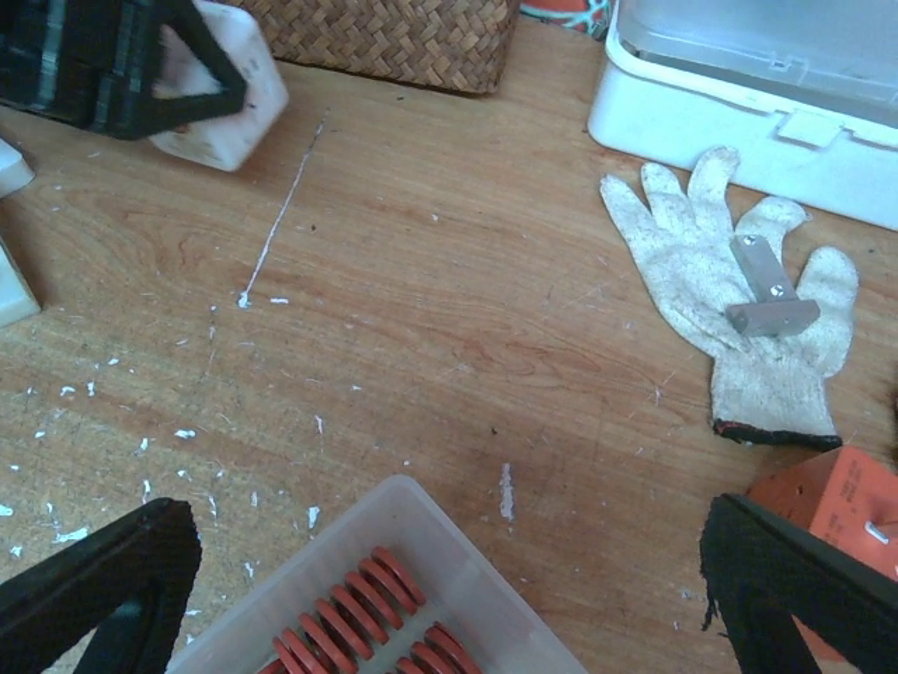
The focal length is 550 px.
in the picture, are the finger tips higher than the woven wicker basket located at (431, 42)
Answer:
No
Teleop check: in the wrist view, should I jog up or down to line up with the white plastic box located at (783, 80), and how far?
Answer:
Up: 6.3 cm
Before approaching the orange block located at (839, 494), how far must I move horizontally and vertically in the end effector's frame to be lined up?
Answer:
Right: 15.4 cm, down: 8.0 cm
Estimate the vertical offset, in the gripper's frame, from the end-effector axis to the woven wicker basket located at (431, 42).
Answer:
Up: 8.3 cm
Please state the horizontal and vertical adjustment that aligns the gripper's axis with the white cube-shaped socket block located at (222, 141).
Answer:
Left: 11.7 cm, up: 3.6 cm
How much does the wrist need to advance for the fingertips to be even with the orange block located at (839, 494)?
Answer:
Approx. 9.4 cm
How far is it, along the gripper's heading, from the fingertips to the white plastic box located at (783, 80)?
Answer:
Approx. 29.0 cm
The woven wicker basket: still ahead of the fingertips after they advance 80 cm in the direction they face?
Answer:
No
